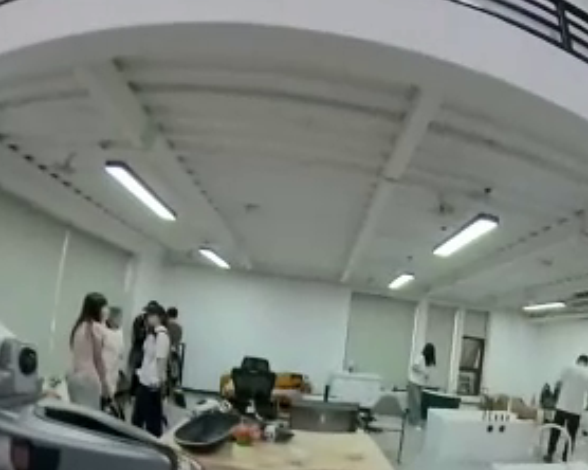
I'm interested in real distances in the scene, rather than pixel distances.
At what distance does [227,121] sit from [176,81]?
18.95 inches

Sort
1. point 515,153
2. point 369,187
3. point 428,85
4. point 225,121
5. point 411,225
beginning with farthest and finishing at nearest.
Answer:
point 411,225
point 369,187
point 225,121
point 515,153
point 428,85

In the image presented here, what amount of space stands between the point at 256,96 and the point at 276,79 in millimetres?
219

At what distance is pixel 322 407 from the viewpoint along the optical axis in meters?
3.234

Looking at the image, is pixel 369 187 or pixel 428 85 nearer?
pixel 428 85

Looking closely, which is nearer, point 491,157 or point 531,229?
point 491,157

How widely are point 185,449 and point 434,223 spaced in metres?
3.177

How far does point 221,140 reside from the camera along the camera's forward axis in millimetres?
2776

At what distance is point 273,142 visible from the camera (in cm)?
269.0

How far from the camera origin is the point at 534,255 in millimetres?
3058

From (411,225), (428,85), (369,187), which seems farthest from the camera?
(411,225)

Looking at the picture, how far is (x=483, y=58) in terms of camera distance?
131.7 centimetres

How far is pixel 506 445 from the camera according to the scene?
3002mm

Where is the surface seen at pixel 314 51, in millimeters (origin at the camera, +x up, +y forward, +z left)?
(843, 1482, -57)

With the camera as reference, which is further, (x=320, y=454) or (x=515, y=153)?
(x=515, y=153)

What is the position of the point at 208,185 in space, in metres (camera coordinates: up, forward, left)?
(0.533, 3.576, 0.901)

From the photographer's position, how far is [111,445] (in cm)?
14.7

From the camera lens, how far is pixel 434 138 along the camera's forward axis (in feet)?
7.162

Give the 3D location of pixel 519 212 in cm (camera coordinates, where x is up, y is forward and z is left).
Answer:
(34.4, 271.4, -216.5)

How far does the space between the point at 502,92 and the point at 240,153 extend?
209.7 cm

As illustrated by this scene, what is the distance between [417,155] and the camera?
2426mm

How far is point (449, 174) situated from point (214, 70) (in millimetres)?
1876

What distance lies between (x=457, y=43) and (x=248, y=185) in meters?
2.430
